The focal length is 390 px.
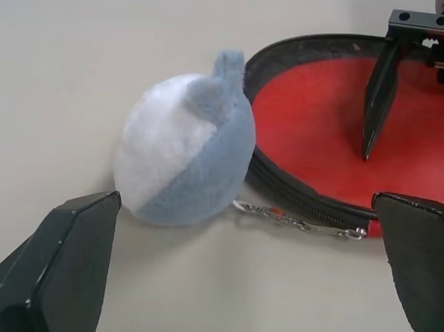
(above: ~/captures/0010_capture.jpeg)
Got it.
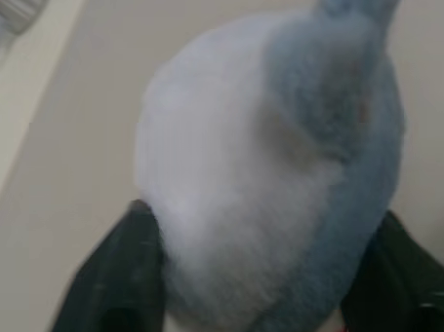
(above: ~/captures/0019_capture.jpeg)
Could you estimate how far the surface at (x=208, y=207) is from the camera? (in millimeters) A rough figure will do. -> The surface at (x=208, y=207) sits about 69 mm away.
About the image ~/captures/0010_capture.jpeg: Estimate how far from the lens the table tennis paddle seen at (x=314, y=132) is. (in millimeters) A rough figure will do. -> 237 mm.
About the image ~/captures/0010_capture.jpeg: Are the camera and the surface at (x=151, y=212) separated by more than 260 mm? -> nope
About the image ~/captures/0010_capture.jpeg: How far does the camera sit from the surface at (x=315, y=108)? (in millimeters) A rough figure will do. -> Roughly 251 mm from the viewpoint.
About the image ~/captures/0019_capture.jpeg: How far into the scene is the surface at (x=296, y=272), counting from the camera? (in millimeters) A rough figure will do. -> Depth: 66 mm.
